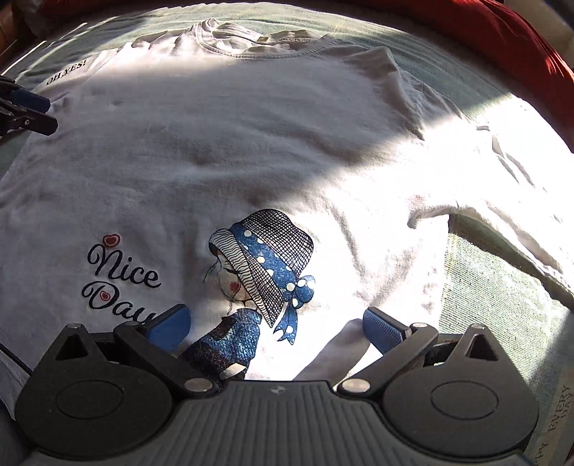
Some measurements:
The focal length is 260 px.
The spot at (460,179) — depth?
About 7.2 inches.
The spot at (249,347) — depth?
About 5.6 inches.
which is nearer, the spot at (271,315) or the spot at (115,170)
The spot at (271,315).
Looking at this photo, is the spot at (356,175) farther from the camera than the spot at (315,346)? Answer yes or no.
Yes.
